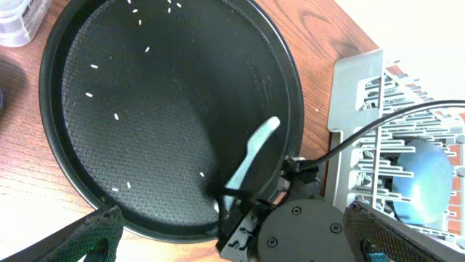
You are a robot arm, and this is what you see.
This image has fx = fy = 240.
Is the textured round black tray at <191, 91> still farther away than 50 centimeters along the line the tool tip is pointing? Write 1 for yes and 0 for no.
0

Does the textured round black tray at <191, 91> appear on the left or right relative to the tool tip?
Left, as far as I can tell.

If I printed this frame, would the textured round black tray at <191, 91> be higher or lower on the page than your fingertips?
The textured round black tray at <191, 91> is higher in the frame.

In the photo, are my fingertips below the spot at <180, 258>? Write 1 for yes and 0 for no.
0.

